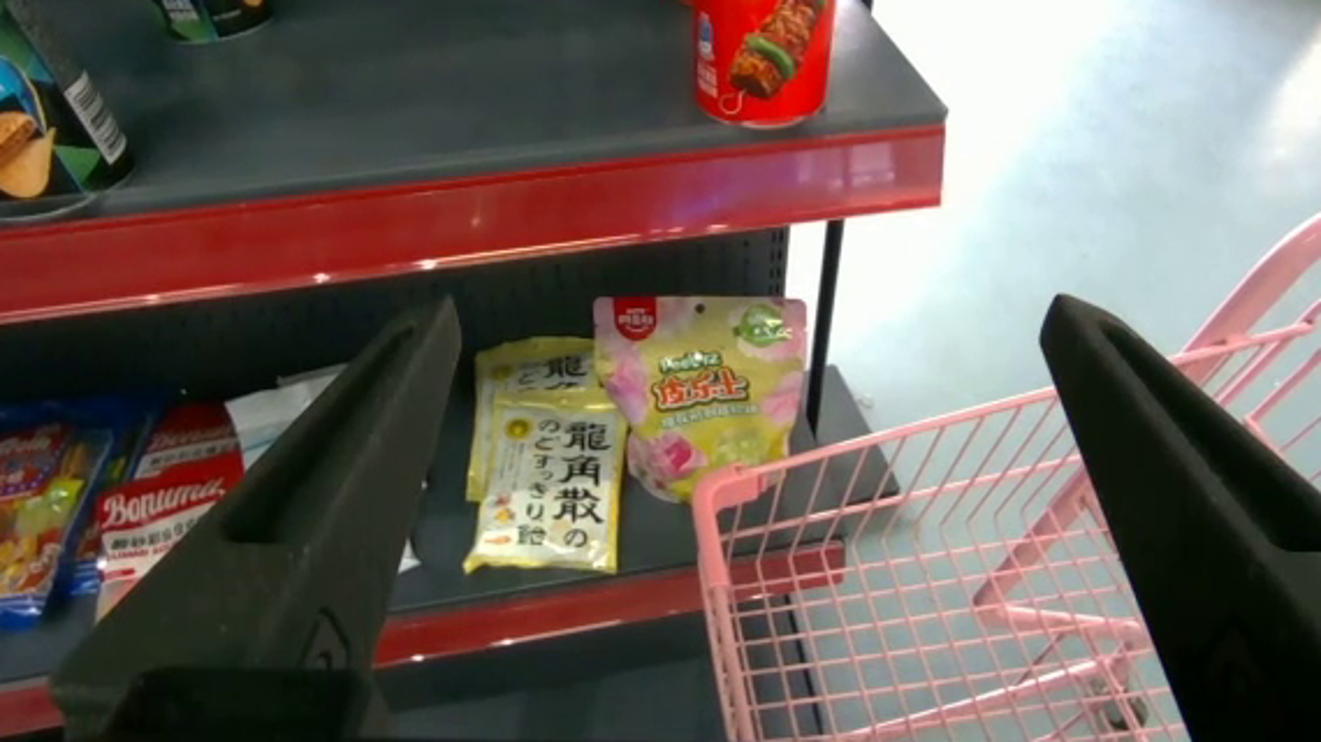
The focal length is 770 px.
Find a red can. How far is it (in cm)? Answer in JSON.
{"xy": [758, 24], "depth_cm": 32.6}
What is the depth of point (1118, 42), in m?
2.431
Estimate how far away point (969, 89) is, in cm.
223.5
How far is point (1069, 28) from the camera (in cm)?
246.9
